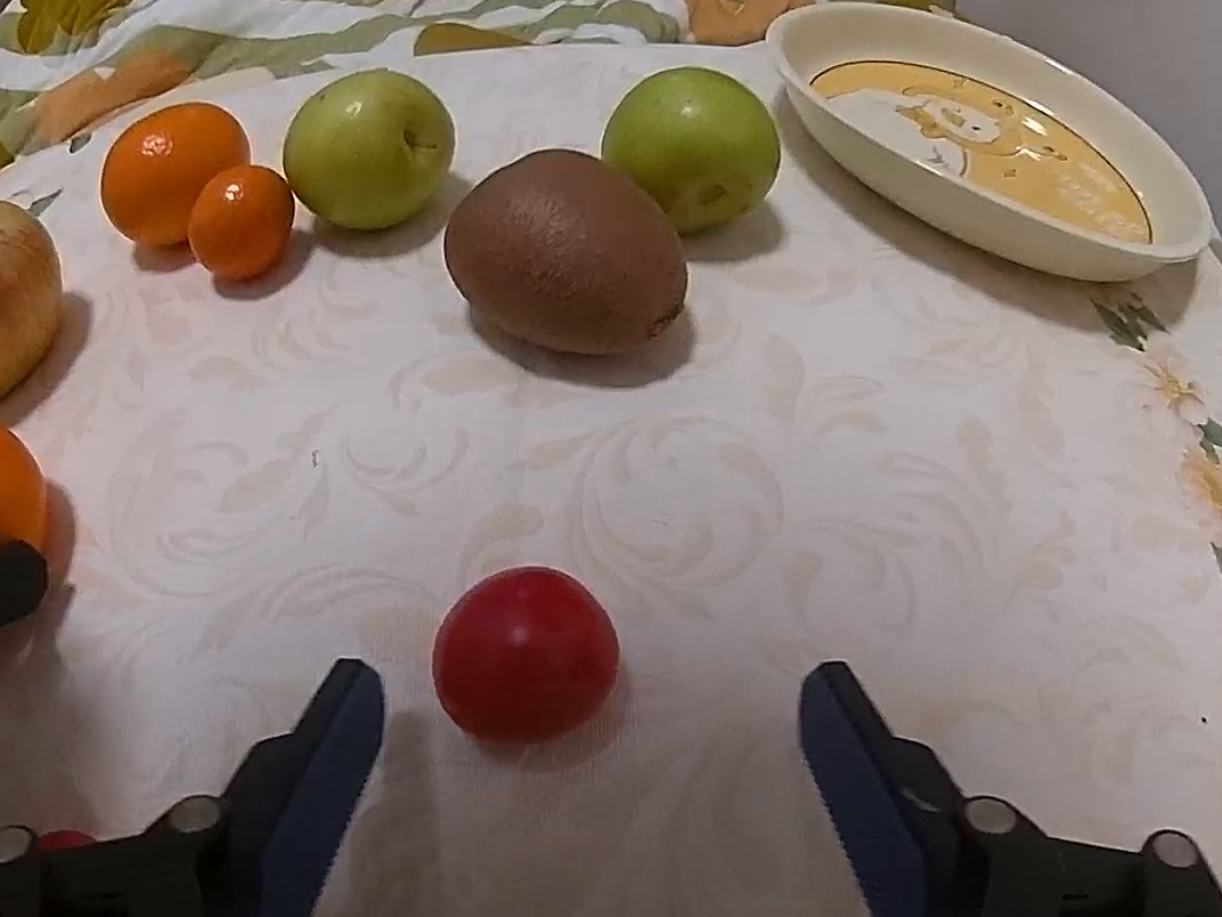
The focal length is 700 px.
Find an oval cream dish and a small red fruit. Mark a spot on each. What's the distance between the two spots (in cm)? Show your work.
Oval cream dish: at (969, 129), depth: about 24.6 cm
Small red fruit: at (526, 649), depth: about 11.4 cm
Offset in the image plane: about 25.9 cm
Depth offset = 24.6 - 11.4 = 13.2 cm
Straight-line distance = sqrt(offset in the image plane^2 + depth offset^2) = sqrt(25.9^2 + 13.2^2) = 29.1 cm
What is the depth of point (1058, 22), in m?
0.72
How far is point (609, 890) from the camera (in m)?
0.11
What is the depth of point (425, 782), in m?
0.12
